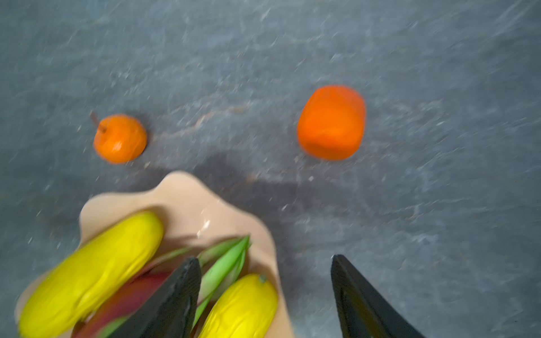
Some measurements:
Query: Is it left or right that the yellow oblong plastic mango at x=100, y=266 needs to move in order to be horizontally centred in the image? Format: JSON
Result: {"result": "right"}
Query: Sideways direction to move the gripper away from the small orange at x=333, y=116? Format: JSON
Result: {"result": "left"}
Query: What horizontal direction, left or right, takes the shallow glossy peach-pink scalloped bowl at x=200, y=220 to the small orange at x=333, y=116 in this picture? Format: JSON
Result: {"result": "right"}
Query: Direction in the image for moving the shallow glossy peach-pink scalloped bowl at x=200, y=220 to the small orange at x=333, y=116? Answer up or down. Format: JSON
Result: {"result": "up"}
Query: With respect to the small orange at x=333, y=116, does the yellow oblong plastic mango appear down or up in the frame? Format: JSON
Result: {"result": "down"}
